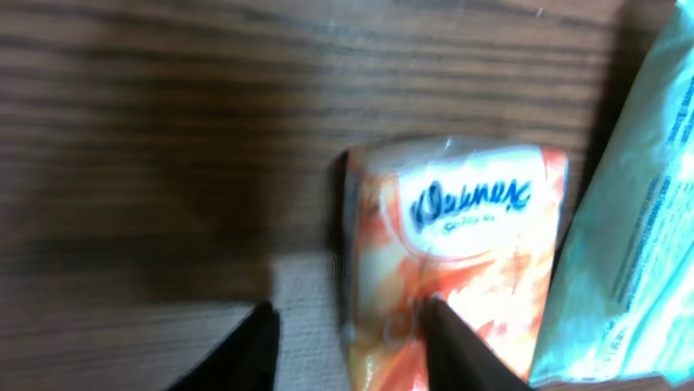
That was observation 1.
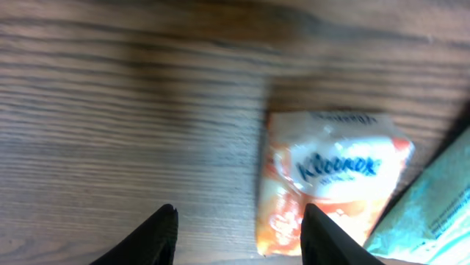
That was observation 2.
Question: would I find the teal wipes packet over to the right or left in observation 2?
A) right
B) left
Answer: A)

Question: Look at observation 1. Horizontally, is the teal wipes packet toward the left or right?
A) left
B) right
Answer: B)

